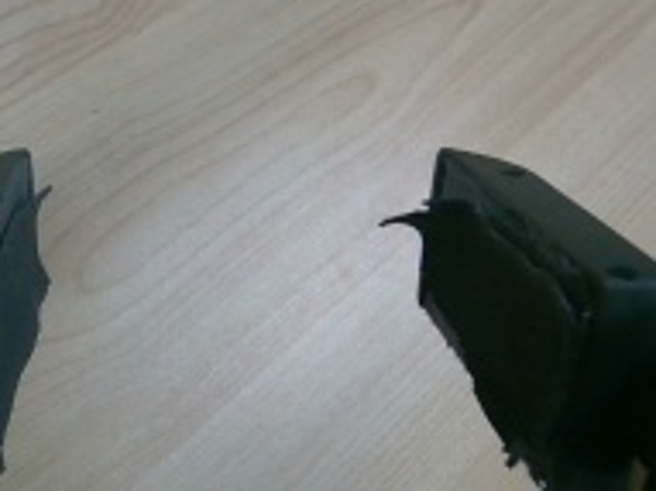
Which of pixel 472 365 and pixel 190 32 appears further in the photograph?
pixel 190 32

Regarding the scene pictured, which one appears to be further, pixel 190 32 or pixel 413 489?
pixel 413 489

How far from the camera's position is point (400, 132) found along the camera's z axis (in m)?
0.223

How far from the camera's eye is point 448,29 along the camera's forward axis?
0.235 metres

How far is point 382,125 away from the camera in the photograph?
0.723 feet

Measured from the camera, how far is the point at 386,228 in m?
0.218

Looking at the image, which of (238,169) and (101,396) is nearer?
(101,396)

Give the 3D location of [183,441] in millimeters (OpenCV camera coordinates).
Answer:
(-36, 49, 184)

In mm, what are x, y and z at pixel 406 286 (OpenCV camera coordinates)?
(21, 11, 220)

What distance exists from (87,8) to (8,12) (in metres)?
0.020

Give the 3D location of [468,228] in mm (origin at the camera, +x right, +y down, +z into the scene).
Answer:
(18, -2, 104)

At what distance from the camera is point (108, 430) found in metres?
0.175

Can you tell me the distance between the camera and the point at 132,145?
18.4 centimetres

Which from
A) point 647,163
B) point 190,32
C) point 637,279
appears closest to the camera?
point 637,279

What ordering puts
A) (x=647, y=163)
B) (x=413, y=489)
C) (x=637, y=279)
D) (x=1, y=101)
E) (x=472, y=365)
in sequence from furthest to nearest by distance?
(x=647, y=163) > (x=413, y=489) > (x=1, y=101) > (x=472, y=365) > (x=637, y=279)

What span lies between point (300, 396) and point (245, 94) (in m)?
0.082

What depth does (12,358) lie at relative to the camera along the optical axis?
8.9cm

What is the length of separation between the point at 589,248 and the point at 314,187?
0.414ft

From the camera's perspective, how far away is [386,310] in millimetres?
216

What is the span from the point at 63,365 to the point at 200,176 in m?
0.059

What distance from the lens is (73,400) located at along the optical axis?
17.1 centimetres

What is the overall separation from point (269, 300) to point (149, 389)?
40 mm

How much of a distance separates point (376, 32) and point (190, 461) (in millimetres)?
131
